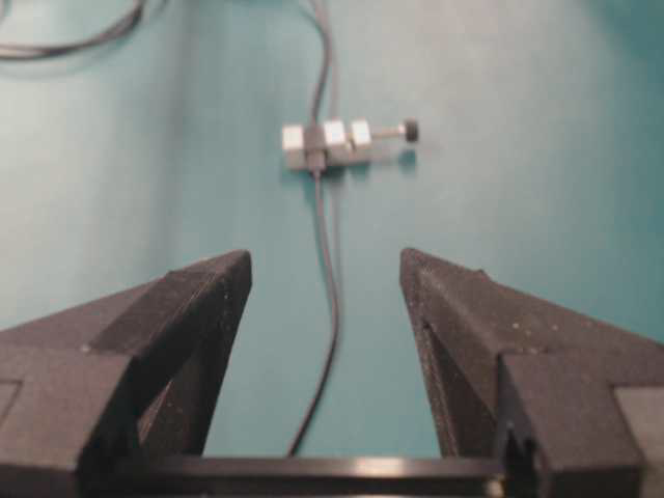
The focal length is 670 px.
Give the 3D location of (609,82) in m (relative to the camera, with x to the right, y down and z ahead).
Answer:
(0.234, -0.147, 0.561)

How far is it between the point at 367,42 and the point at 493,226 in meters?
0.254

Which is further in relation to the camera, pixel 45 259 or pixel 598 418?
pixel 45 259

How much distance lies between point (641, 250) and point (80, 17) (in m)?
0.578

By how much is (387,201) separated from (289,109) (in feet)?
0.450

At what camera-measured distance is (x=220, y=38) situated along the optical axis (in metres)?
0.650

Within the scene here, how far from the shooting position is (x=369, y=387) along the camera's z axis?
0.386m

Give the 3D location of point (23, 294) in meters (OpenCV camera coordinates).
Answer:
(-0.204, 0.024, 0.452)

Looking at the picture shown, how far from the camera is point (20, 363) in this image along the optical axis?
0.260 ft

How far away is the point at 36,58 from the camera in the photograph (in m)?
0.658

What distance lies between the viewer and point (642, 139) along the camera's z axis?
0.511m

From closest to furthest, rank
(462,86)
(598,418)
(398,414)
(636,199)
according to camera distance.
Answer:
(598,418) < (398,414) < (636,199) < (462,86)

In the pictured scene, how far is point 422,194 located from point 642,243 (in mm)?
151

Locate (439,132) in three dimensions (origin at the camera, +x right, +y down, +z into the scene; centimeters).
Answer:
(8.9, -10.1, 53.9)

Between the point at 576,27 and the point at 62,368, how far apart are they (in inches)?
25.22

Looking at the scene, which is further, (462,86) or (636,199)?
(462,86)

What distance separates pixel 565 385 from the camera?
0.255ft

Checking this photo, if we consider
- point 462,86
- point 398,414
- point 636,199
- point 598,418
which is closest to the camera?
point 598,418

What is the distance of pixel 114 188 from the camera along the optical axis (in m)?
0.519

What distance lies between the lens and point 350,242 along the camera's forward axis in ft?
1.534

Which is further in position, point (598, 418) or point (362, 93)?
point (362, 93)

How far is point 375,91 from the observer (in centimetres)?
57.7

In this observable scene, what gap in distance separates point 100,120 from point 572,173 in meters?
0.388
